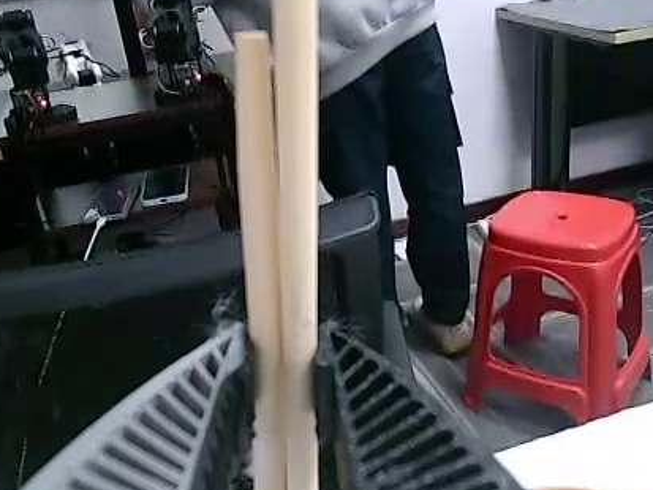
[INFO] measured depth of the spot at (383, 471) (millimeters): 94
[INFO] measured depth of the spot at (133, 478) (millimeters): 89
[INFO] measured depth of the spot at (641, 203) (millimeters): 2377
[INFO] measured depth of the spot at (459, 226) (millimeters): 1694
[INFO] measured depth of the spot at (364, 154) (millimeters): 1467
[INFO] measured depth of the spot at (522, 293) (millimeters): 1730
